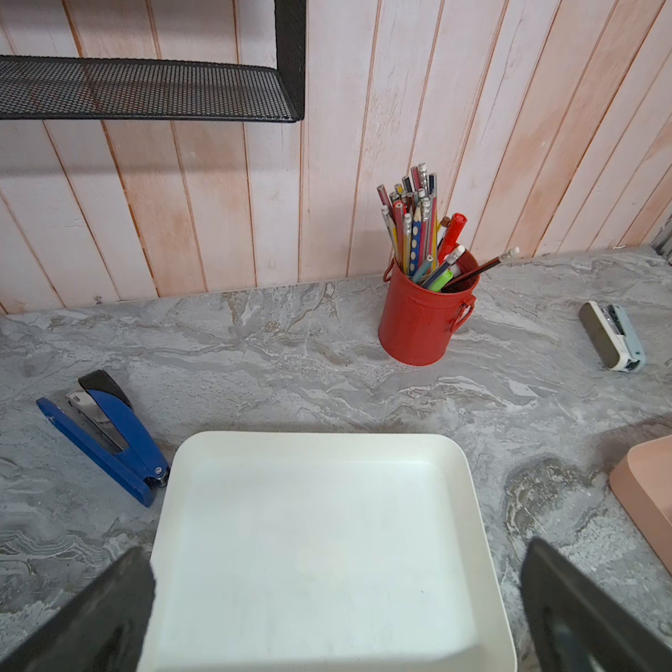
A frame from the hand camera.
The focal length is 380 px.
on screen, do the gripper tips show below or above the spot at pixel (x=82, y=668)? Above.
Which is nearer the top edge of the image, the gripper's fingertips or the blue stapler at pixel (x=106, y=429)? The blue stapler at pixel (x=106, y=429).
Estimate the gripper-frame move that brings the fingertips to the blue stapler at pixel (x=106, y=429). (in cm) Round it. Left 22 cm / down 14 cm / forward 22 cm.
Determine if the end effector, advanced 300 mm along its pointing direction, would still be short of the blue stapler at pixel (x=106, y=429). Nope.
